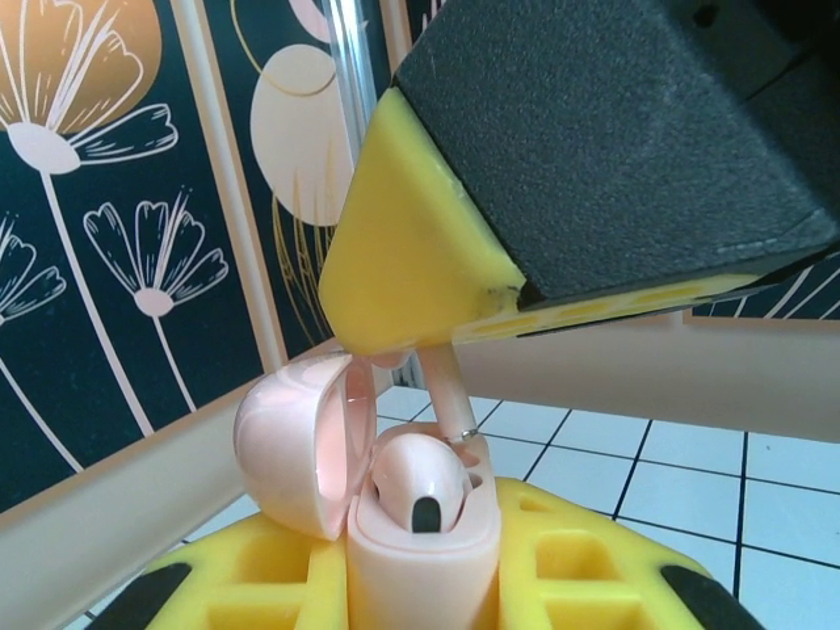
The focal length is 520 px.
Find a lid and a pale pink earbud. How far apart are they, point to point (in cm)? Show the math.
Lid: pixel (305, 429), depth ≈ 7.5 cm
Pale pink earbud: pixel (421, 479), depth ≈ 7.3 cm
Difference across the image ≈ 1.8 cm
Depth difference = 7.5 - 7.3 = 0.2 cm
Total distance = √(difference across the image² + depth difference²) = √(1.8² + 0.2²) = 1.8 cm
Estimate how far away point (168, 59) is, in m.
0.560
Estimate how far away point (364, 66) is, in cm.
77.0
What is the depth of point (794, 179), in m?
0.055
